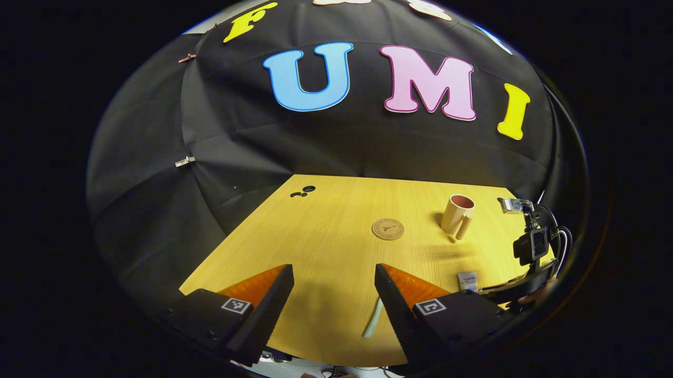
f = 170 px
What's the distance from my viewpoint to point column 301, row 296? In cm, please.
The camera is 26.0 centimeters from point column 301, row 296.
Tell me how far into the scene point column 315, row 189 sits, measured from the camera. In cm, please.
Approximately 64.8 centimeters.
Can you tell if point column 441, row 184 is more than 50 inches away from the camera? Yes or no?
no
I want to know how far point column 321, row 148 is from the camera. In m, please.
The depth is 0.637 meters.
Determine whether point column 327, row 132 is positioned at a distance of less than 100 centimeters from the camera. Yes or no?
yes
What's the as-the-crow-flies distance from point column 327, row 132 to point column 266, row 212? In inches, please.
roughly 15.2 inches
